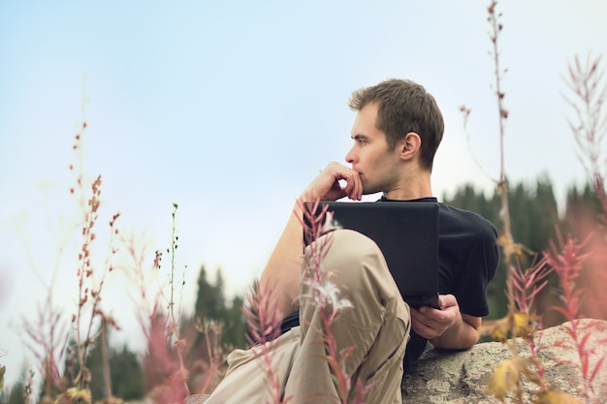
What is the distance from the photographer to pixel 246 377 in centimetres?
264

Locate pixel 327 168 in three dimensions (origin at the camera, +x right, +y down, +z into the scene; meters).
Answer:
(0.12, -0.17, 3.43)

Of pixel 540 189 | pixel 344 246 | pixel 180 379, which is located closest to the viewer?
pixel 180 379

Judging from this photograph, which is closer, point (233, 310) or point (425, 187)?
point (425, 187)

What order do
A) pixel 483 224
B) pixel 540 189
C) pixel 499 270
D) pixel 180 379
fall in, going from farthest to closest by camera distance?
pixel 540 189
pixel 499 270
pixel 483 224
pixel 180 379

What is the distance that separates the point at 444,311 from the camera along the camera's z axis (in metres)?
2.69

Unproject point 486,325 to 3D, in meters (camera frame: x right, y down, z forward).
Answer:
(0.39, 0.26, 1.43)

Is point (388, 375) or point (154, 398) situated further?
point (388, 375)

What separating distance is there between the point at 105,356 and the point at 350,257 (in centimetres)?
91

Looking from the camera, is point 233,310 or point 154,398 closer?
point 154,398

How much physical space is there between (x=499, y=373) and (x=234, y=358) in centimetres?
174

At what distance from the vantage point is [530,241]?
25.0m

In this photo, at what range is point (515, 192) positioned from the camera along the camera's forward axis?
1205 inches

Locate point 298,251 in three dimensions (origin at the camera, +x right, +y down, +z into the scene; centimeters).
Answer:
(-2, 22, 307)

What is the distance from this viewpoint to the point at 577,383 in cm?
332

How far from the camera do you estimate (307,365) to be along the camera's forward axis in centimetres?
210

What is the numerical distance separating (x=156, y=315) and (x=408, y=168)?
2.40 metres

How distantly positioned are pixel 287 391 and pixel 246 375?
0.49 meters

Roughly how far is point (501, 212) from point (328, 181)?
1.94 m

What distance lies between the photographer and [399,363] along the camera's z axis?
243 cm

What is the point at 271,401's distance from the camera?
246 centimetres

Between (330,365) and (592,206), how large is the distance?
17.9 meters

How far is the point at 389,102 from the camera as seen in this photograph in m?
3.77
